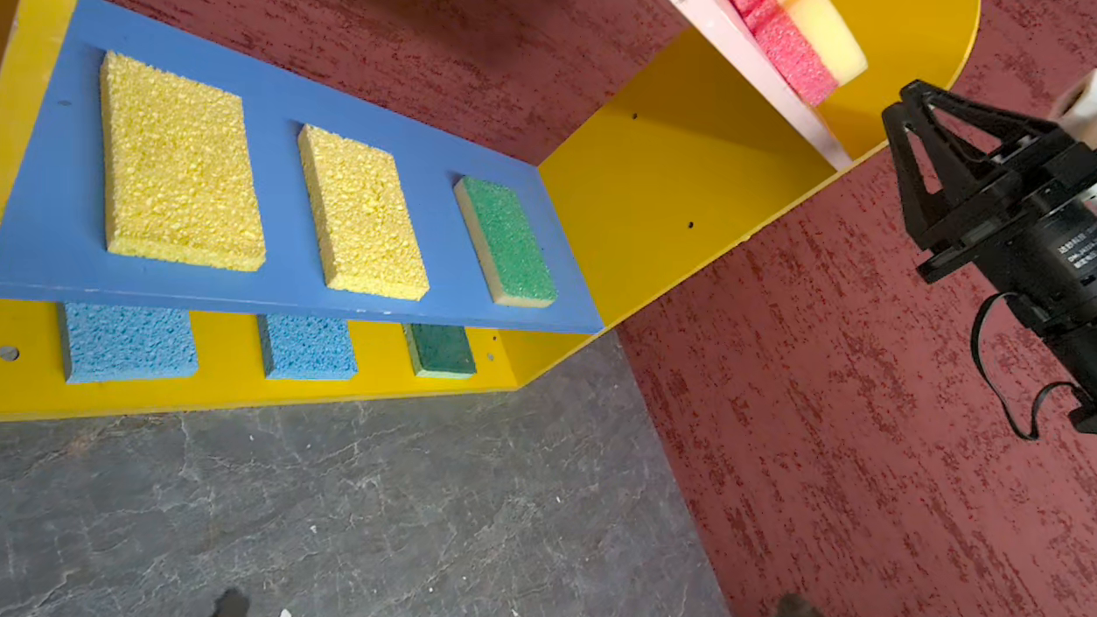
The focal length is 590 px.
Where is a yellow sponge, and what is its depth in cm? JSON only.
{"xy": [369, 246], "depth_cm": 40.4}
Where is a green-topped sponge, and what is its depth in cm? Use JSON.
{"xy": [509, 249], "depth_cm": 52.3}
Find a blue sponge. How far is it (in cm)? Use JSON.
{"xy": [118, 340], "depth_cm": 39.2}
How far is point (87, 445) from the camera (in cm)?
37.4
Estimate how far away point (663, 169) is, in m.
0.581
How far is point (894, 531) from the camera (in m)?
0.725
